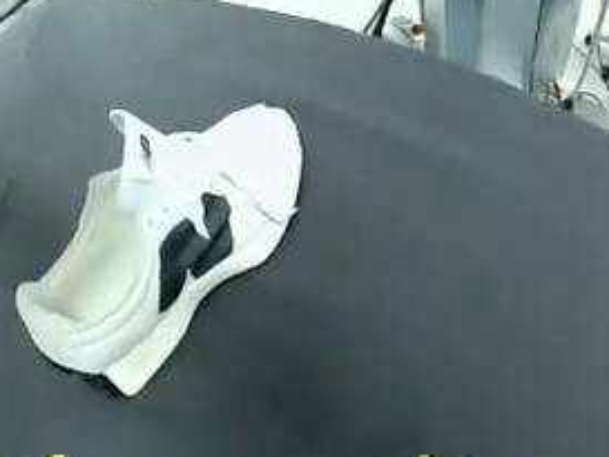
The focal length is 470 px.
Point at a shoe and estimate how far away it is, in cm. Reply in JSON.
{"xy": [195, 208], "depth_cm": 34.2}
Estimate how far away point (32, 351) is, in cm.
41.8
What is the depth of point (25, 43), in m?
0.761
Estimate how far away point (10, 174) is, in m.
0.558
